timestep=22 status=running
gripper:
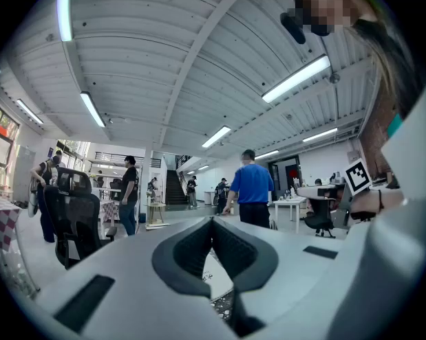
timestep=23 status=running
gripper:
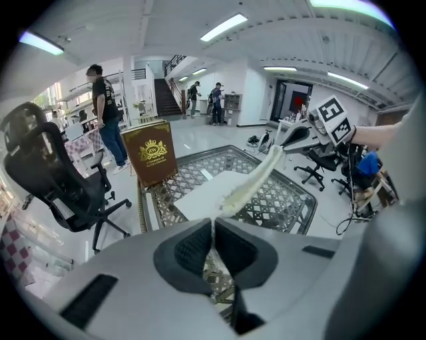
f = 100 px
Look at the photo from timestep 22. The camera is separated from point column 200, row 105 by 201 cm.
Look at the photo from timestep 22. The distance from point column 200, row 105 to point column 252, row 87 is 112 cm.
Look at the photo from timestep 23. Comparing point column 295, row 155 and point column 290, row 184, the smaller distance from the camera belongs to point column 290, row 184.
